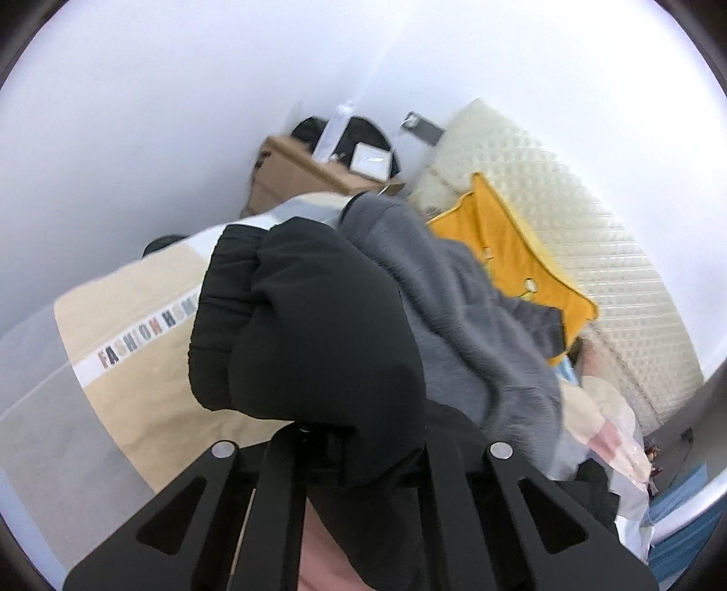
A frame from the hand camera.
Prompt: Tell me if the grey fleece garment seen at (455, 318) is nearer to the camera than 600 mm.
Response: yes

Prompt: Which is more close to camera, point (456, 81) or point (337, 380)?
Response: point (337, 380)

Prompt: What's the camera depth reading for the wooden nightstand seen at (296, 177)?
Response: approximately 790 mm

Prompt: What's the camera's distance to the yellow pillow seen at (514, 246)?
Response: approximately 734 mm

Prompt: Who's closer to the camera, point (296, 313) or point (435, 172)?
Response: point (296, 313)

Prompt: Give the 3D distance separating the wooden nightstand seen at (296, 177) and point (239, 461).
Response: approximately 855 mm

